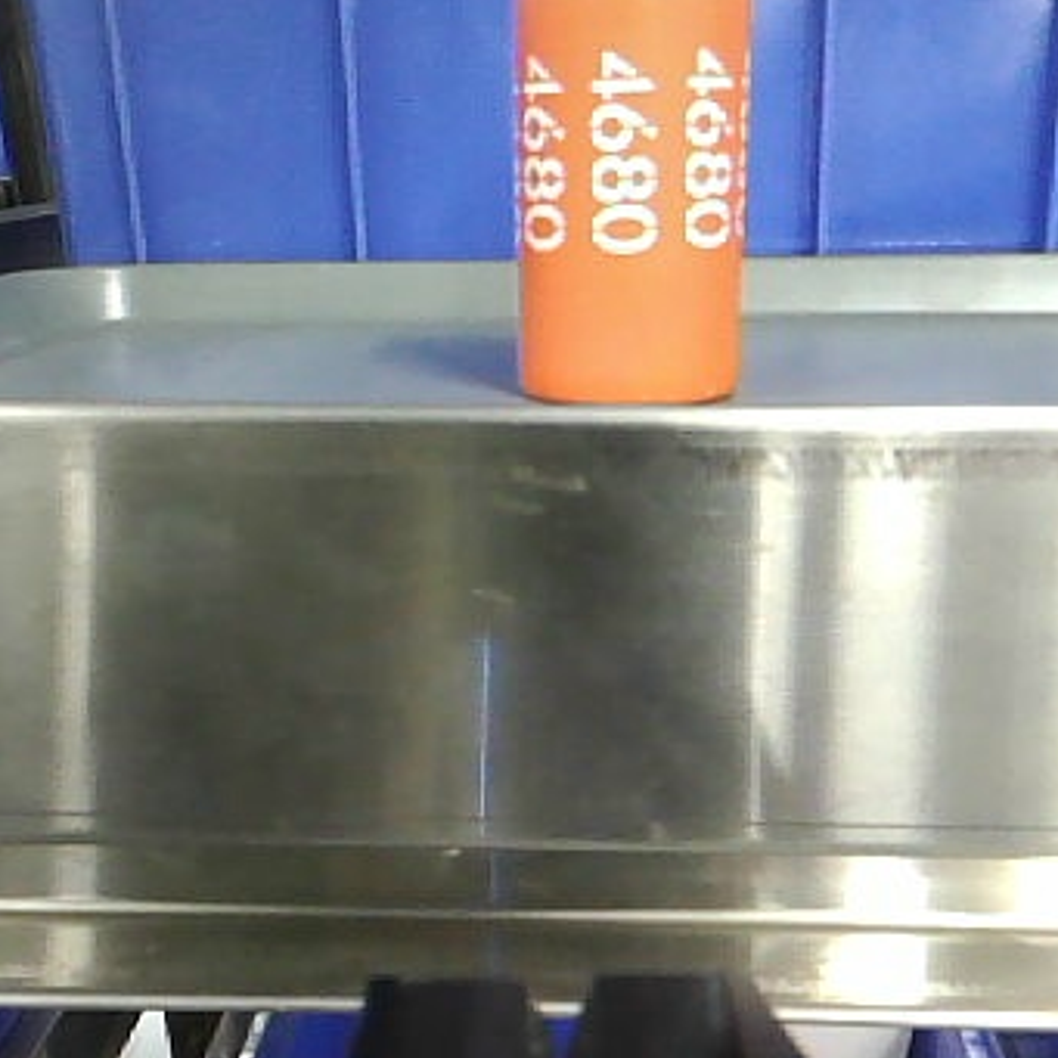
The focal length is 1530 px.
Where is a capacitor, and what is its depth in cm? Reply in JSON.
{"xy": [625, 187], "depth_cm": 28.9}
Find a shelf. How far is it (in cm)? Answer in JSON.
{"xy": [479, 634], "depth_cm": 22.6}
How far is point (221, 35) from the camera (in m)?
0.45
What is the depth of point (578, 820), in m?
0.24
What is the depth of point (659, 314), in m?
0.30
